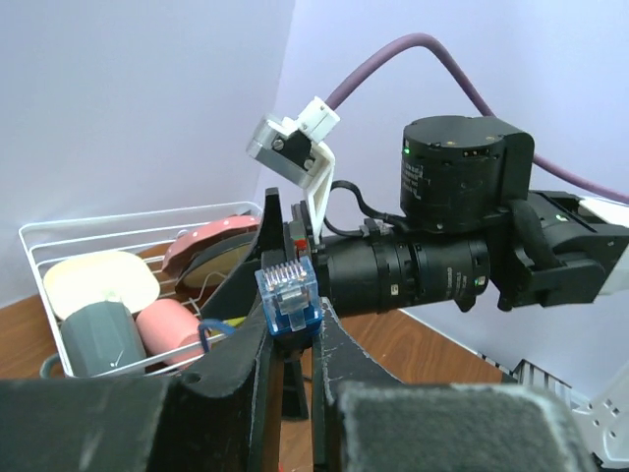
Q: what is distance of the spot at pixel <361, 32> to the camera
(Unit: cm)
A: 74.8
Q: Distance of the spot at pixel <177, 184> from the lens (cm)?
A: 75.9
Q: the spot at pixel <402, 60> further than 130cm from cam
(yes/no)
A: No.
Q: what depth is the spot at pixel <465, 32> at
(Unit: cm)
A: 65.4
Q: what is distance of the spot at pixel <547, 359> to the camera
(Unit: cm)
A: 77.4
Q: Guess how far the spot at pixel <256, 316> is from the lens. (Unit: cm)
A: 11.6
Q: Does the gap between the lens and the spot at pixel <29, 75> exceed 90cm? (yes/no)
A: No.
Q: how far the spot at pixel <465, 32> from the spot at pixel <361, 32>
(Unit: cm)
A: 20.0
